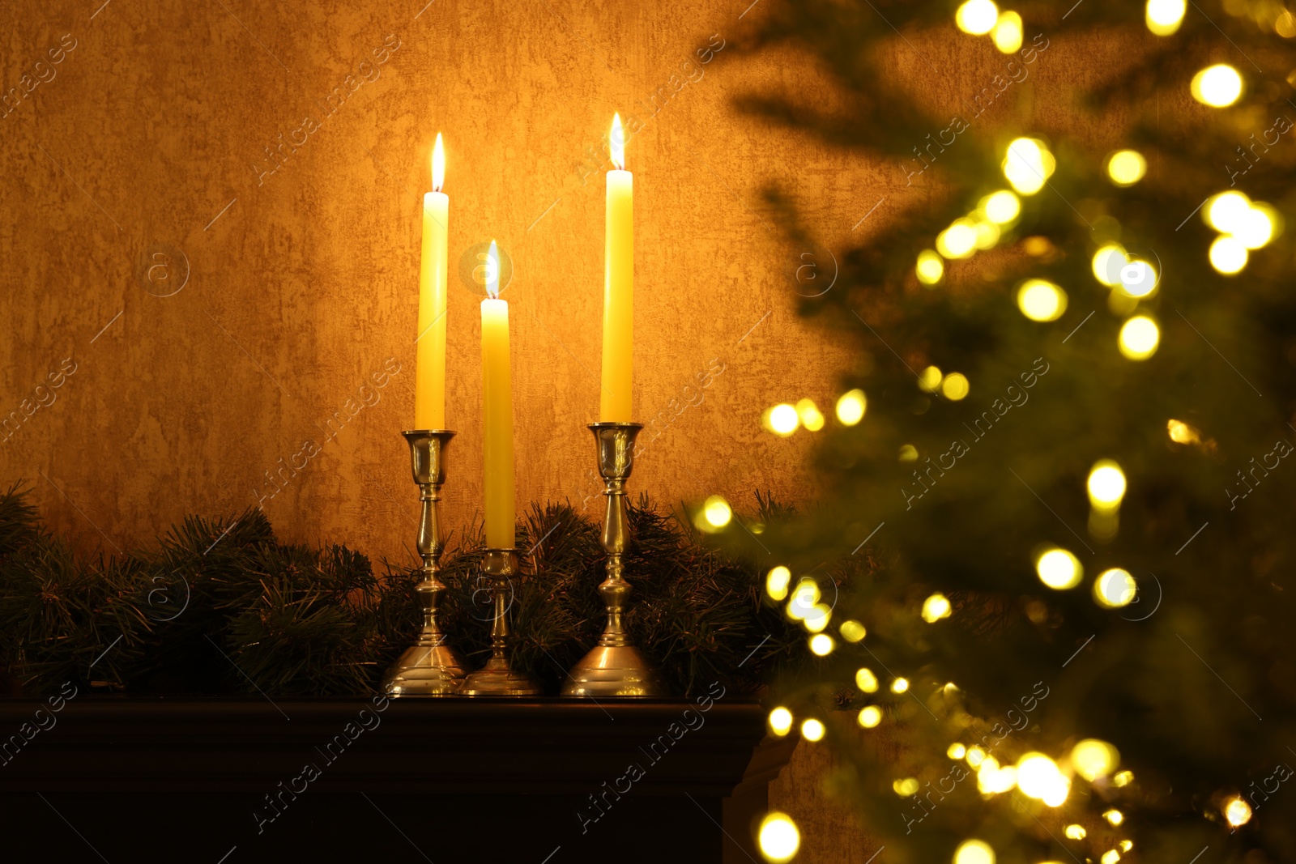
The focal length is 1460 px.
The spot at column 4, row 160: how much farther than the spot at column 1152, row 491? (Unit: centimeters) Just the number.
65.2
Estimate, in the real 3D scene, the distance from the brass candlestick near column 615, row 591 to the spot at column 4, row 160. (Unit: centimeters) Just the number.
79.2
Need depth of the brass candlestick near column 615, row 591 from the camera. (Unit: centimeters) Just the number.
111.8
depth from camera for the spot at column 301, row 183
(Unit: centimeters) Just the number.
140.5
